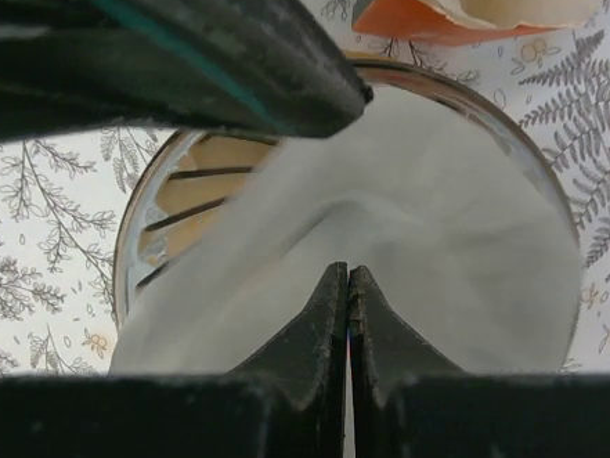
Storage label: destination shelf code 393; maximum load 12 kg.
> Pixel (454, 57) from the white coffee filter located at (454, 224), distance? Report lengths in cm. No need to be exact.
16
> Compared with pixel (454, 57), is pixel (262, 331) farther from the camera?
No
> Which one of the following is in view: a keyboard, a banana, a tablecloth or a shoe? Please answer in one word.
Tablecloth
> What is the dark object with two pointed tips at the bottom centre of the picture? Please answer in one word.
Gripper
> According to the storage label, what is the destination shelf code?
Shelf code 393
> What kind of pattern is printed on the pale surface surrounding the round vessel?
Leafy botanical sprigs
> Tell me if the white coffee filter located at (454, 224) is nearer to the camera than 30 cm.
Yes
